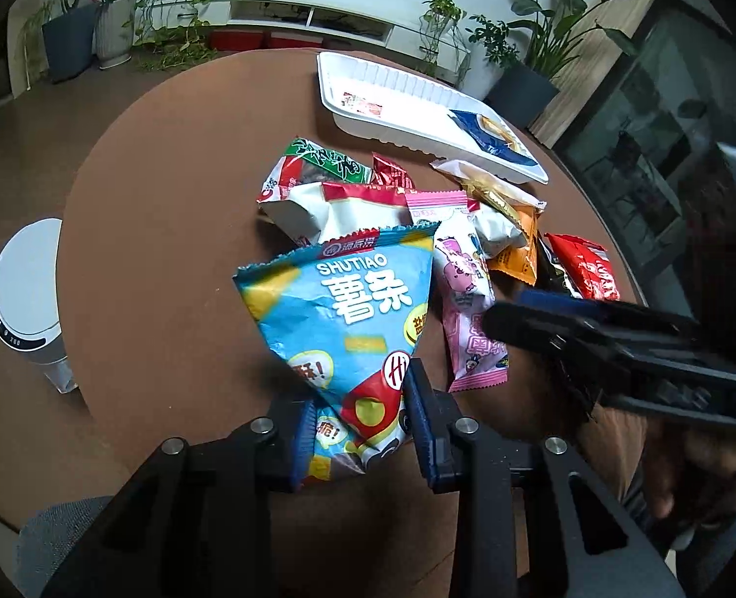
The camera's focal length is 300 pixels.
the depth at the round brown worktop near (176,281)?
15.5 cm.
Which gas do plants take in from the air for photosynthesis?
Carbon dioxide
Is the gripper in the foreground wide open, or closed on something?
Closed on a blue snack bag
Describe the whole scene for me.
A black gripper holds a blue snack bag over a round brown table, with a pile of colourful packets behind it and a white plastic tray at the far side. Another dark gripper reaches in from the right. Potted plants and a white cabinet stand in the background, and a white bin is on the floor to the left.
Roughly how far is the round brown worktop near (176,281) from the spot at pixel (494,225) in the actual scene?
21.8 cm.
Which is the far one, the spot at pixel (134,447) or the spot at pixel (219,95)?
The spot at pixel (219,95).
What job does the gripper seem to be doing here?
Sorting snack packets into a tray
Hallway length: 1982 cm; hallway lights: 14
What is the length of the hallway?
1982 cm
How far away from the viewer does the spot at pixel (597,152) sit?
186.1 cm.
